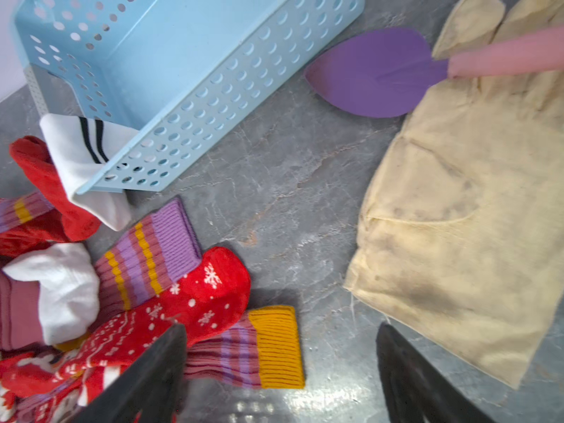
Who's closer to the camera, pixel (300, 125) or pixel (403, 154)? Reply in plain English.
Pixel (403, 154) is closer.
Please report the distance between the lens and pixel (507, 312). Reply in plain English.
I'd say 16.7 centimetres.
Estimate the distance from the camera to pixel (549, 356). Reply in plain English.
Approximately 16.7 centimetres.
